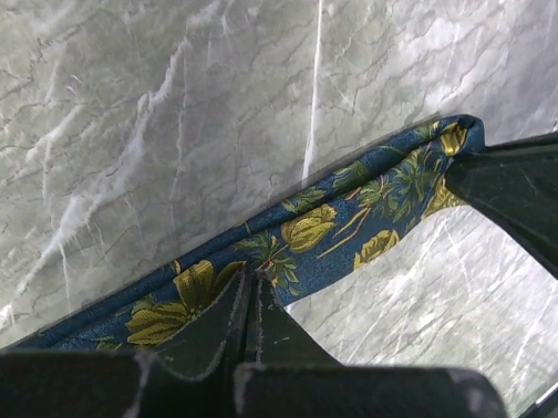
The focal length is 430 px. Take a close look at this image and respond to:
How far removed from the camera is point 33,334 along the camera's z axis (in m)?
0.122

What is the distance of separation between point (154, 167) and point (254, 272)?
1.78 inches

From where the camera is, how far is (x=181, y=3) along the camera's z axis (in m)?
0.112

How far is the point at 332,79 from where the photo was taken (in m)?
0.144

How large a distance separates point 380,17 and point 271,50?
0.138ft

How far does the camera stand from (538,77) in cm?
20.3

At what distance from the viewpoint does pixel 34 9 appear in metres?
0.096

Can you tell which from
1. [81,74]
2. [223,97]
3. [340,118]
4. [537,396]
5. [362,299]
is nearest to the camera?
[81,74]

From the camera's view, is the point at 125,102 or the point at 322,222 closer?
the point at 125,102

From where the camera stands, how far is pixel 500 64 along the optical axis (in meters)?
0.186

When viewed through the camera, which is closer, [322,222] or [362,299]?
[322,222]

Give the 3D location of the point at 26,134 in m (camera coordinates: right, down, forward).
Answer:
(-0.061, -0.018, 0.104)

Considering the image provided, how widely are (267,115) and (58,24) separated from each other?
0.201ft

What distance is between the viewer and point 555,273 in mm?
158

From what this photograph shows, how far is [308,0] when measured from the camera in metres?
0.130

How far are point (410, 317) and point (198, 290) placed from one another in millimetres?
129

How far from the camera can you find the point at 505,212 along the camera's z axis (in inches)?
6.59

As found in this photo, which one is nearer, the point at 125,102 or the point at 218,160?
the point at 125,102

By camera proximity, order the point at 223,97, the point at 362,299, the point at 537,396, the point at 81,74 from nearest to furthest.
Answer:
the point at 81,74 < the point at 223,97 < the point at 362,299 < the point at 537,396

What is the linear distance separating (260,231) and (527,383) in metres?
0.327

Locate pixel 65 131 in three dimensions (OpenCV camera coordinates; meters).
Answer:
(-0.054, -0.020, 0.108)

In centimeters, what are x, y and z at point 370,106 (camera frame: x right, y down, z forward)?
(3.3, -3.6, 15.7)
